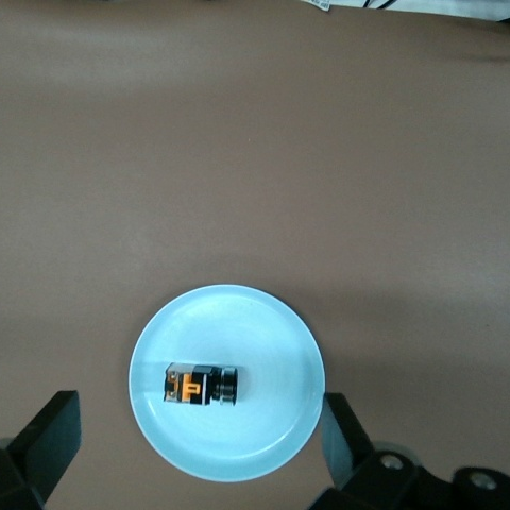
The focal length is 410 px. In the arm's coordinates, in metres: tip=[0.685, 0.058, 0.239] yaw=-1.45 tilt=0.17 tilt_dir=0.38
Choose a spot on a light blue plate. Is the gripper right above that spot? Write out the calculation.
Light blue plate: at (217, 324)
Where the gripper would land: (228, 341)
Error right in the image ≈ -0.010 m
Error up in the image ≈ 0.016 m
Image right, in the arm's axes = (cos(yaw), sin(yaw)) = (cos(-1.45), sin(-1.45)) = (0.121, -0.993)
Image up, in the arm's axes = (-sin(yaw), cos(yaw)) = (0.993, 0.121)
Move = error right × image right + error up × image up = -0.010 × (0.121, -0.993) + 0.016 × (0.993, 0.121) = (0.015, 0.012) m
Goal = tip + move = (0.685, 0.058) + (0.015, 0.012) = (0.700, 0.070) m
Length of the move = √(0.015² + 0.012²) = 0.019 m
Lined up (within 0.02 m)? 0.019 < 0.02, so yes
